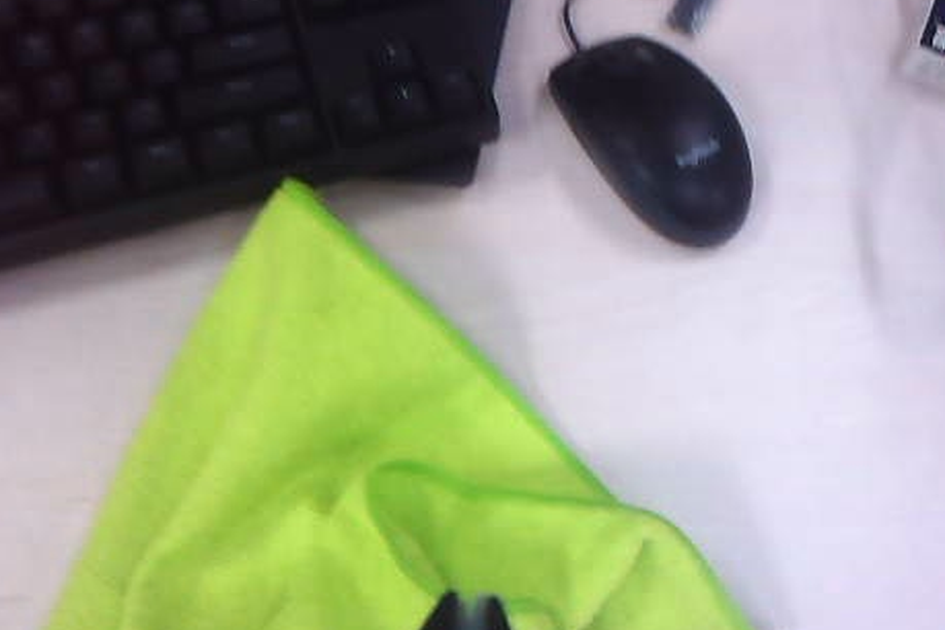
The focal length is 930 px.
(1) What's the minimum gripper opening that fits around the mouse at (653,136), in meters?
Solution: 0.062
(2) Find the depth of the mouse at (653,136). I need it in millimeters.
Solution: 384
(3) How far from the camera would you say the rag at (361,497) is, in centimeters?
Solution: 30.5
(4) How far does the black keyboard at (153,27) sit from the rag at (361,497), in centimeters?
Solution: 20.1
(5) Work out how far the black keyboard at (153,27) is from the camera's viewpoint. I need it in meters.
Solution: 0.367
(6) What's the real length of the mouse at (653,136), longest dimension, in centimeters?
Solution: 10.5
